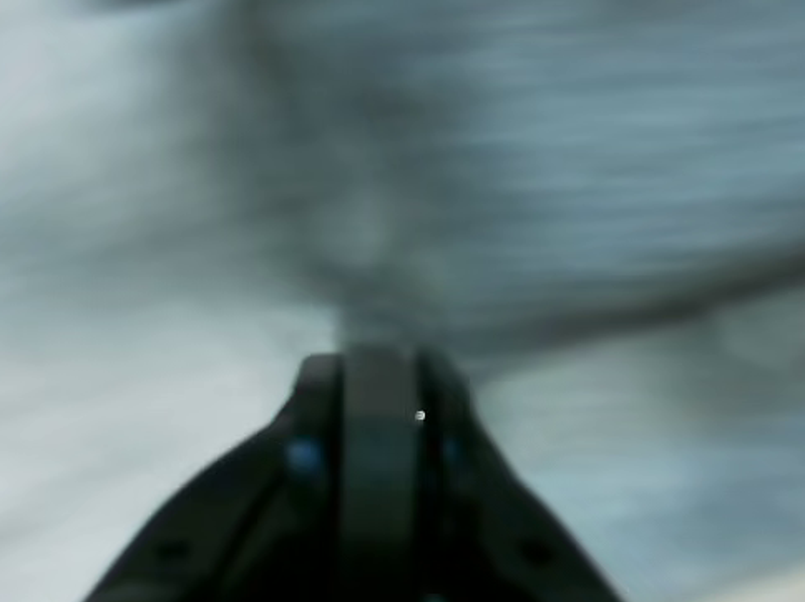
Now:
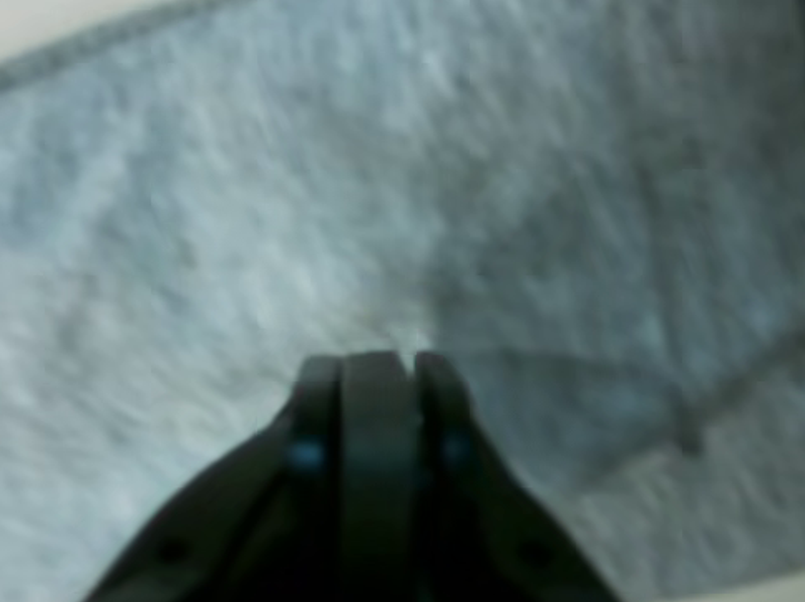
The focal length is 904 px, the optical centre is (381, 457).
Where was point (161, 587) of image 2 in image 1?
on the gripper
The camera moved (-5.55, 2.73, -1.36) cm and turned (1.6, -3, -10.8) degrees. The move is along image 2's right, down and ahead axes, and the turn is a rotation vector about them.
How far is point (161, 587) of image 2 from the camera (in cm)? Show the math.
Same point in image 1: it moves with the camera, so can't triangulate
Depth ≈ 8.1 cm
